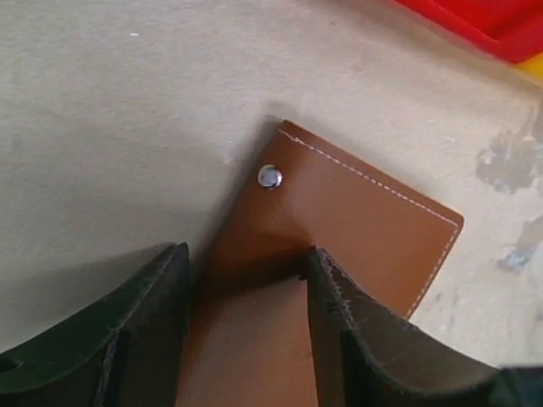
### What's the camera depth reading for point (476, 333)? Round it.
24 cm

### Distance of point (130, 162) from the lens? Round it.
13 cm

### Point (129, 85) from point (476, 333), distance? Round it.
19 cm

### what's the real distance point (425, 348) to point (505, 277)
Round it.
17 cm

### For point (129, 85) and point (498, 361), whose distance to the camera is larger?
Point (498, 361)

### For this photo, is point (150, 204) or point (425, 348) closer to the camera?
Point (425, 348)

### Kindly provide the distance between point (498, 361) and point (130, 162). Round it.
21 cm

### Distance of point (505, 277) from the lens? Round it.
23 cm

